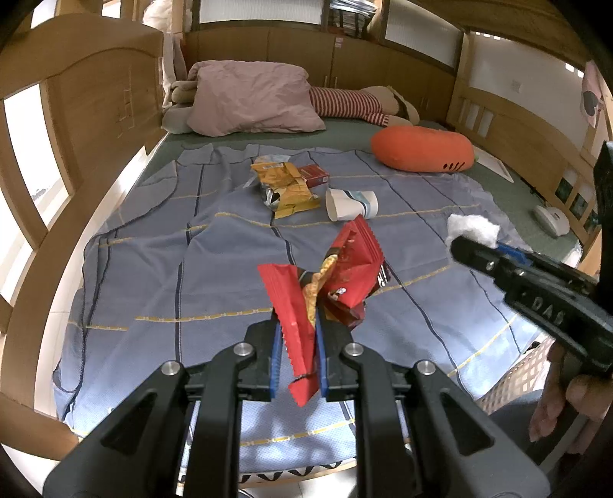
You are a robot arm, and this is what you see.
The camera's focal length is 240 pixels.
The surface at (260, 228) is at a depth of 36.6 centimeters.
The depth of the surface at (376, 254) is 11.8 centimeters.
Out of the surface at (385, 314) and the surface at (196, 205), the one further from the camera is the surface at (196, 205).
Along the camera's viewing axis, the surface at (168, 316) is 25.4 centimeters out.
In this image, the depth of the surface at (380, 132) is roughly 58.3 centimeters.
